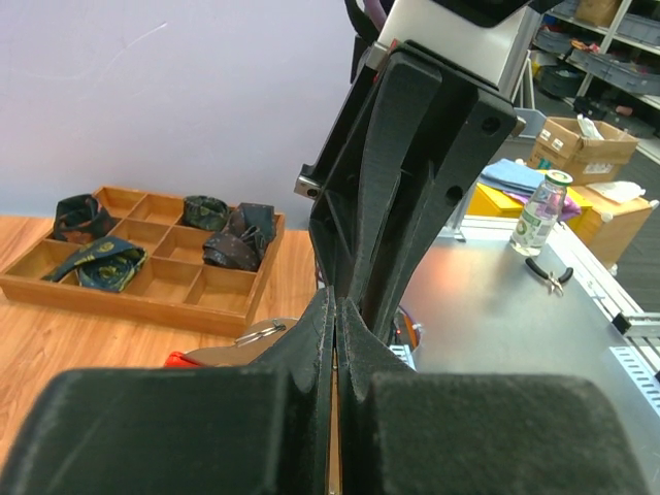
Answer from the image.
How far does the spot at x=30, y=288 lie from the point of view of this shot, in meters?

~0.545 meters

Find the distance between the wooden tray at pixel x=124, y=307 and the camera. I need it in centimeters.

~55.2 centimeters

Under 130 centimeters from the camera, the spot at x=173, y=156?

Yep

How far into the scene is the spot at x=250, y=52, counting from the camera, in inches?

~25.2 inches

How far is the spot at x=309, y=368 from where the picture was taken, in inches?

~3.1 inches

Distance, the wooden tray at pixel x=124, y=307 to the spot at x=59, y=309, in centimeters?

~10.3 centimeters

